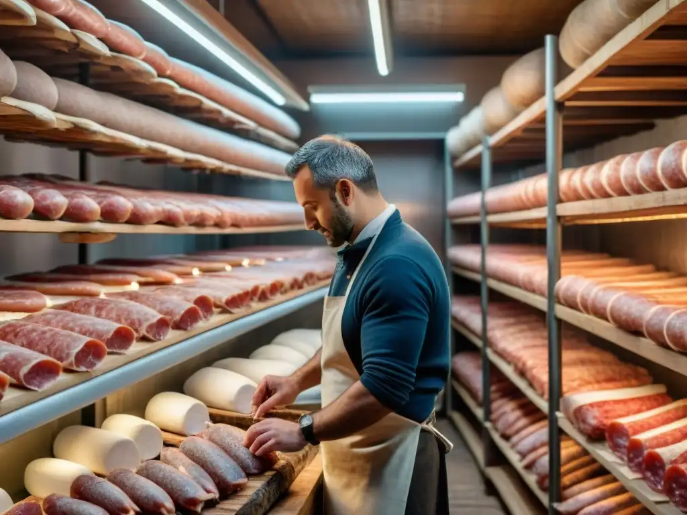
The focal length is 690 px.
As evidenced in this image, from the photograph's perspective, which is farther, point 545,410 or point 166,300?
point 545,410

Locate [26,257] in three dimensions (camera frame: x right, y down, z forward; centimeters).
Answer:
(-141, 0, 307)

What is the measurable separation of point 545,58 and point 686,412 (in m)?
1.72

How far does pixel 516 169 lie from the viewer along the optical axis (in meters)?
6.55

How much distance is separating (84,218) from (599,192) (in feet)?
6.29

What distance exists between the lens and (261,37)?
5.81 m

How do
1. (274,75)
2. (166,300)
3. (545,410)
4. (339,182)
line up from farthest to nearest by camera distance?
(274,75) > (545,410) > (166,300) > (339,182)

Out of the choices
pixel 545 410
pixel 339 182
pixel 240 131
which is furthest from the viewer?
pixel 240 131

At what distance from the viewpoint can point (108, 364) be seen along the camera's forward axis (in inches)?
74.2

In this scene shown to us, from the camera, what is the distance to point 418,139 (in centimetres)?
647

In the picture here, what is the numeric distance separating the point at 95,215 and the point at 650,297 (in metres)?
1.93

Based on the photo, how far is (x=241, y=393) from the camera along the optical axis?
2965 millimetres

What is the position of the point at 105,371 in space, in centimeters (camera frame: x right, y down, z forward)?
(-64, 31, 186)

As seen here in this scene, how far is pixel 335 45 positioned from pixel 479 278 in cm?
250

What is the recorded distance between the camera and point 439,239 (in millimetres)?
6672

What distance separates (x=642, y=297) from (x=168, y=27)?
10.5 feet

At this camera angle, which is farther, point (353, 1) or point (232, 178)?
point (232, 178)

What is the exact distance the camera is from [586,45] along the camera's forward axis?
2.69 m

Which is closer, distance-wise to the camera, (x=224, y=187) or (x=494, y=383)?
(x=494, y=383)

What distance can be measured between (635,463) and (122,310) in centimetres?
184

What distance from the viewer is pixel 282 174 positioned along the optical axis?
5.10m

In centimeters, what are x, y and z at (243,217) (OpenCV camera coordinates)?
(-56, -22, 387)

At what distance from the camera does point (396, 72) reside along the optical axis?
643cm
